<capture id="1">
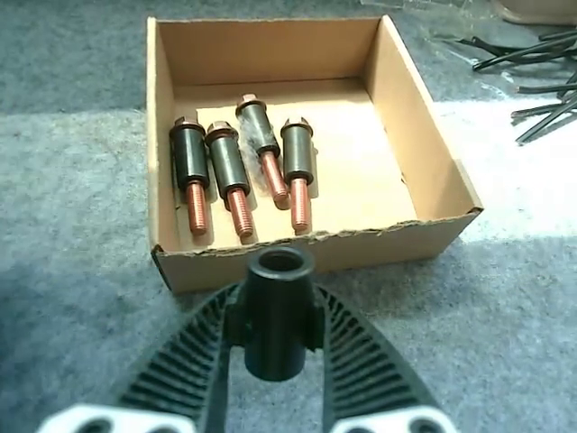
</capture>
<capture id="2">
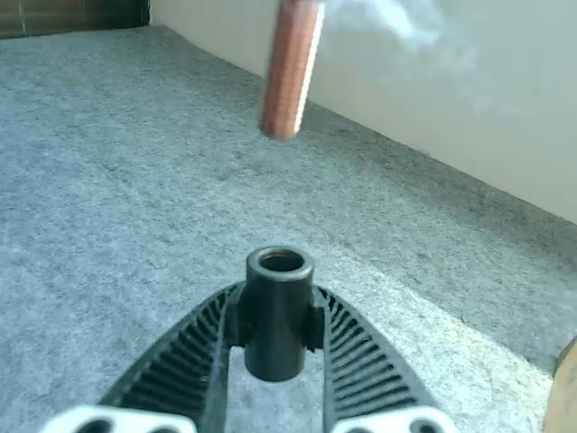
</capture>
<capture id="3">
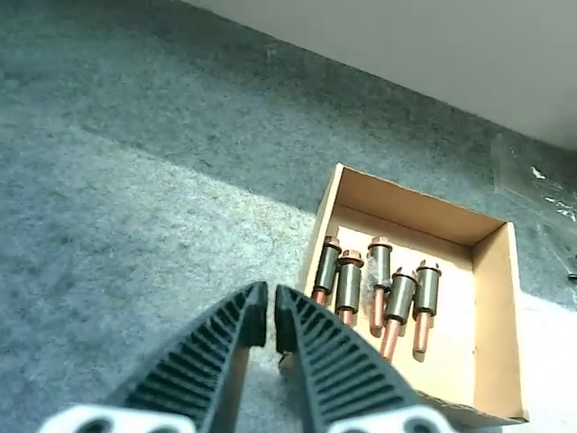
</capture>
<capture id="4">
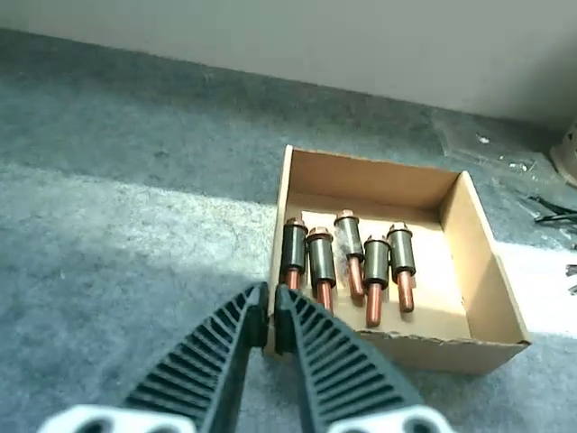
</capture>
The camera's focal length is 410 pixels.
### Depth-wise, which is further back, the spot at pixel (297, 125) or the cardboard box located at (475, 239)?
the spot at pixel (297, 125)

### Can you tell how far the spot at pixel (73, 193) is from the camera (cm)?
approx. 32.1 cm

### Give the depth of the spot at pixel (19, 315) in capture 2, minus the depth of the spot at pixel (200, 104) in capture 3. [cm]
-15.8 cm

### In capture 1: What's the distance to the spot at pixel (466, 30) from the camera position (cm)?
approx. 36.1 cm

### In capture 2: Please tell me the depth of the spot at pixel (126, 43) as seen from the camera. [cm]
approx. 61.3 cm

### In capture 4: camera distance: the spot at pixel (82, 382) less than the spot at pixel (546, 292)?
yes

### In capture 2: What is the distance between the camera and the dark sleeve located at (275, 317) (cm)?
approx. 10.5 cm

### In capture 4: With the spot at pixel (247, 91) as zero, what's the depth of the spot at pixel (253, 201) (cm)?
approx. -11.5 cm

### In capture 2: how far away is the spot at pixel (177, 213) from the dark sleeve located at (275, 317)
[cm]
approx. 24.1 cm

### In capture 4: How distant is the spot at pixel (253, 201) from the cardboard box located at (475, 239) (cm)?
approx. 17.8 cm

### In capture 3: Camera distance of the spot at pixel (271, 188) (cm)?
approx. 35.9 cm

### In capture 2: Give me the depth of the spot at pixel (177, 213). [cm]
approx. 32.6 cm

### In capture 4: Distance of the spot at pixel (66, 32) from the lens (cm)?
approx. 47.5 cm

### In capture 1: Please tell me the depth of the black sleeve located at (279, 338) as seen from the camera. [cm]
approx. 10.8 cm

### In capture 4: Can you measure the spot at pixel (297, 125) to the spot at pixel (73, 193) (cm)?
approx. 22.3 cm

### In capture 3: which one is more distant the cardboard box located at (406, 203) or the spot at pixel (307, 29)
the spot at pixel (307, 29)

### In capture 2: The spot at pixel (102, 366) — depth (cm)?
approx. 21.8 cm

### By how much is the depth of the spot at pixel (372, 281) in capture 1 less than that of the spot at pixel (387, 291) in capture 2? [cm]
7.4 cm

